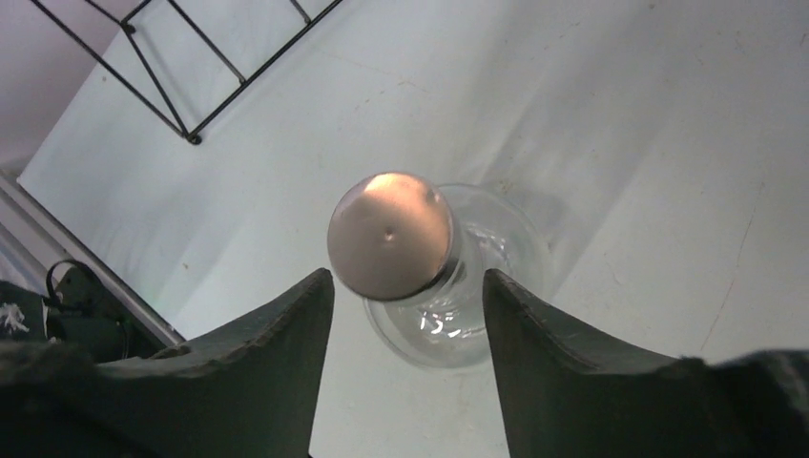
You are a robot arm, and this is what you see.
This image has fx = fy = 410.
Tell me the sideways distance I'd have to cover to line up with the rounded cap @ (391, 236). 0.3 centimetres left.
